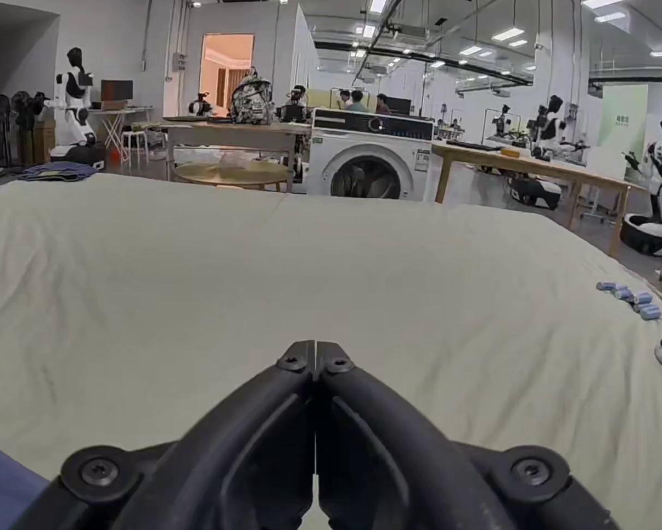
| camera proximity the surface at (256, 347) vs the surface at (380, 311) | the surface at (256, 347) |
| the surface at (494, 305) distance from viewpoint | 484 mm |
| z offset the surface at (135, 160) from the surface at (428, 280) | 3111 mm |
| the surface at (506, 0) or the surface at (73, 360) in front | the surface at (73, 360) |
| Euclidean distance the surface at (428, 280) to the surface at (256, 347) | 330 mm |
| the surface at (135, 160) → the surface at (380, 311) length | 4530 mm |
